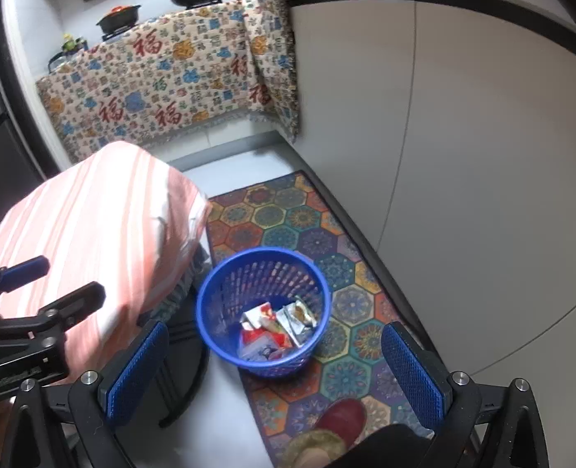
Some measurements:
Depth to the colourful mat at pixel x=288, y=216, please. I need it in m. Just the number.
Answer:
0.997
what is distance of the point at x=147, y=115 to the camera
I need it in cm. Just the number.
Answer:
97.2
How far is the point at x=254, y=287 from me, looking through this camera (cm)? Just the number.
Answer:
62.8
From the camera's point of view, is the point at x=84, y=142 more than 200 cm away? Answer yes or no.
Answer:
no
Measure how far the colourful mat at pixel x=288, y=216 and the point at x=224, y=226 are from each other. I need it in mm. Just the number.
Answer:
256
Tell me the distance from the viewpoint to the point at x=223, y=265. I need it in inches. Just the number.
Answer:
21.3
